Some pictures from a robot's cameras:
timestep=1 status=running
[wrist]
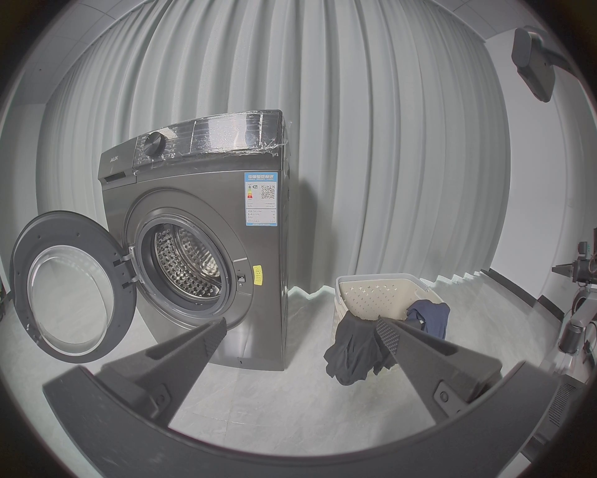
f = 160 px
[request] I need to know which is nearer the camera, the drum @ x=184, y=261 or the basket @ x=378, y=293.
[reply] the drum
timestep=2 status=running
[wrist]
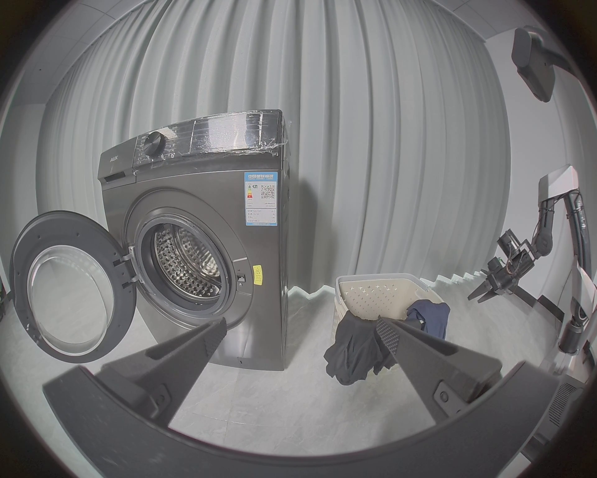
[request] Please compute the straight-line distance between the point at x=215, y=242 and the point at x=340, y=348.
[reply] 18.0 inches
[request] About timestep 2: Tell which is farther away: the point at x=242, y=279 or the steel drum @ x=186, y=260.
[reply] the steel drum @ x=186, y=260
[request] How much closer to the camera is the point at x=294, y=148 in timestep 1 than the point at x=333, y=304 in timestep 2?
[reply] 6.9 inches
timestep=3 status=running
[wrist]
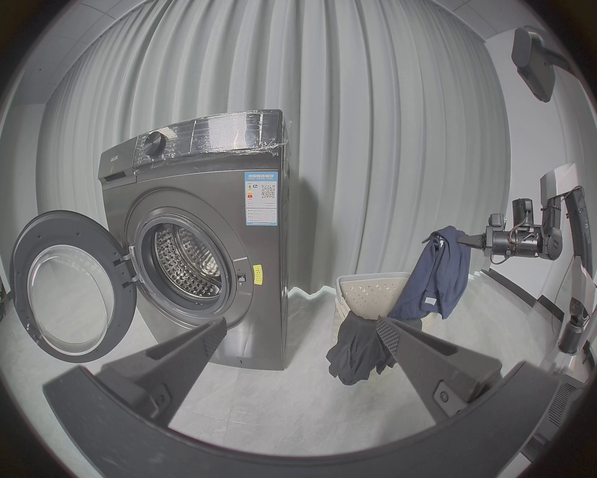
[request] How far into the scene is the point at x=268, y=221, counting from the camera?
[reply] 13.1 inches
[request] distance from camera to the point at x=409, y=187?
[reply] 33.6 inches
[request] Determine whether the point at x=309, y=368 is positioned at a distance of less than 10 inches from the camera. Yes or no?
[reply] no
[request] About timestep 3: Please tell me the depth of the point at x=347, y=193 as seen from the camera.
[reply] 34.4 inches
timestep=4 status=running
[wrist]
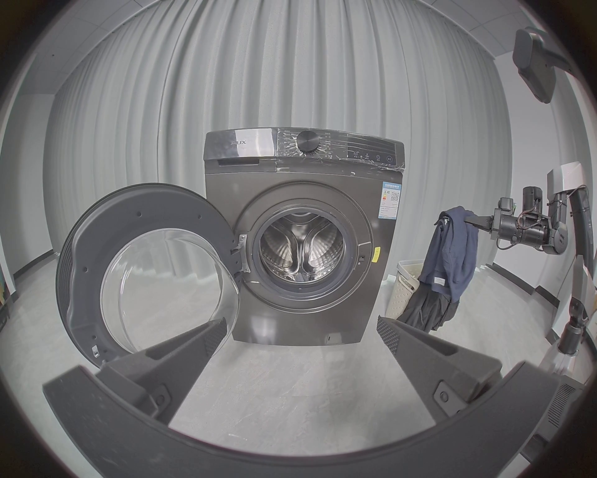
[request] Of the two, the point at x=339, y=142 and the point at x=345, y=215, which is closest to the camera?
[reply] the point at x=339, y=142
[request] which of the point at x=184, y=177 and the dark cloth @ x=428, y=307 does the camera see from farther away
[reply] the point at x=184, y=177
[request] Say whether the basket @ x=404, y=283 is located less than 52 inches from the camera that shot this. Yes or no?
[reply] yes
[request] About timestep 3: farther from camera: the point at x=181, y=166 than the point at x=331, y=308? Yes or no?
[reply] no
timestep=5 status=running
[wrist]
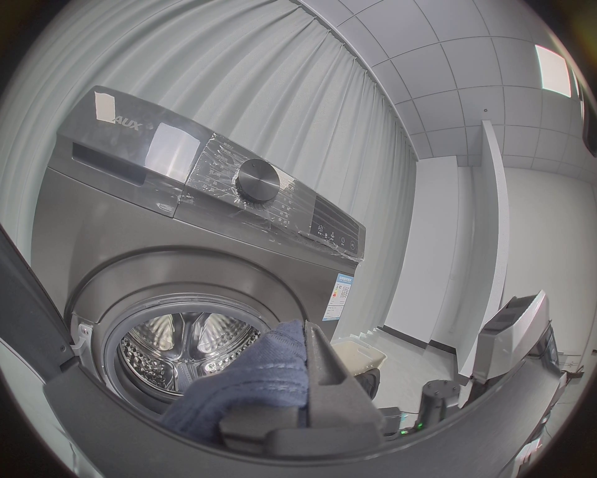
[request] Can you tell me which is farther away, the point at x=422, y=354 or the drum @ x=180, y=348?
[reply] the point at x=422, y=354
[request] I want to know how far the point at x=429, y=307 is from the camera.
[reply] 66.6 inches
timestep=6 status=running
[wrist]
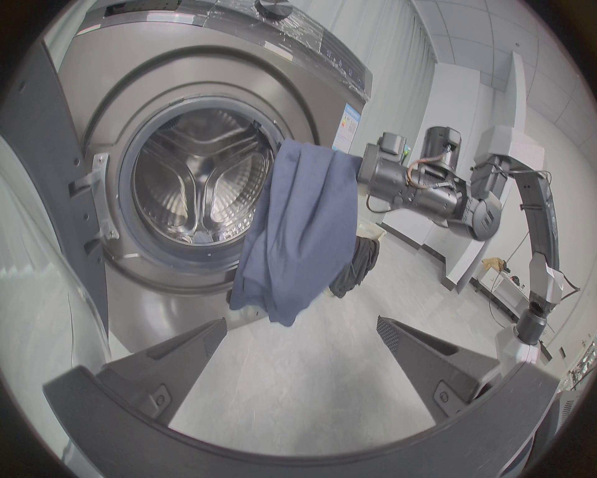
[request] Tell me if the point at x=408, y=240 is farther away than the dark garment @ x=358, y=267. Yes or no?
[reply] yes
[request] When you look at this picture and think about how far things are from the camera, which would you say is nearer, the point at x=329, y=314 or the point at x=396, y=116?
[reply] the point at x=329, y=314
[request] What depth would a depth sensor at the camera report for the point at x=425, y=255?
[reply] 77.6 inches
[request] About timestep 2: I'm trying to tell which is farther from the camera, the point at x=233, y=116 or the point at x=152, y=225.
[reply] the point at x=152, y=225
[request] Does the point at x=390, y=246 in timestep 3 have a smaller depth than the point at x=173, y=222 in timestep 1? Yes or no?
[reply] no
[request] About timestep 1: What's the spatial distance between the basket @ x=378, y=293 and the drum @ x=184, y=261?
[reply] 31.6 inches
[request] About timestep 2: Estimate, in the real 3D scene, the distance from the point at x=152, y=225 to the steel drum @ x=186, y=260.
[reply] 9.0 inches
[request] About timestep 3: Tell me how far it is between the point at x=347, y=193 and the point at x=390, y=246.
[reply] 19.2 inches
